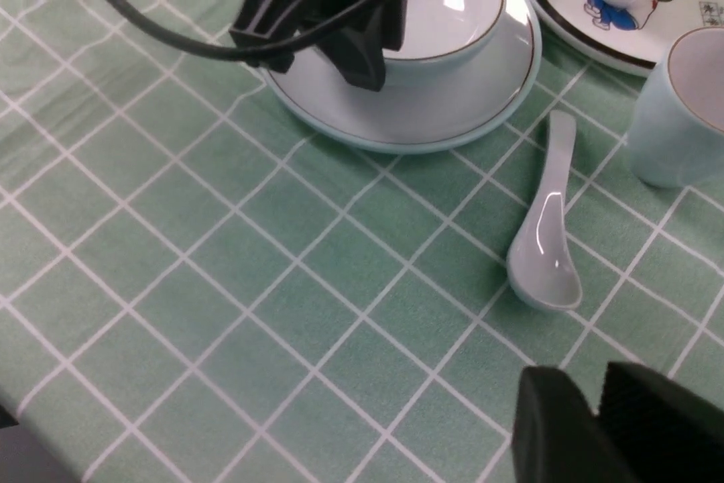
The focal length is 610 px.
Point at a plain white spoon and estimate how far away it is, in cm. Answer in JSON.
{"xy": [543, 276], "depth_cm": 34.0}
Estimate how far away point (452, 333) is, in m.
0.33
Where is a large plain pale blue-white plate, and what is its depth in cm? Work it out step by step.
Position in the image: (430, 116)
Edges: (301, 118), (540, 59)
Size in the image = √((540 − 301)² + (118 − 59)²) = 246 px
Actual size ≈ 15.5 cm
Depth = focal length × actual size ÷ size in the image = 610 × 15.5 ÷ 246 = 38.4 cm
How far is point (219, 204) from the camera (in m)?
0.35
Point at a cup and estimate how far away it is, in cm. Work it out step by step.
Position in the image: (704, 128)
Edges: (703, 28), (703, 180)
Size in the image = 180 − 28 = 152 px
Actual size ≈ 8.0 cm
Depth = focal length × actual size ÷ size in the image = 610 × 8.0 ÷ 152 = 32.1 cm
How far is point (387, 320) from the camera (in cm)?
32.8
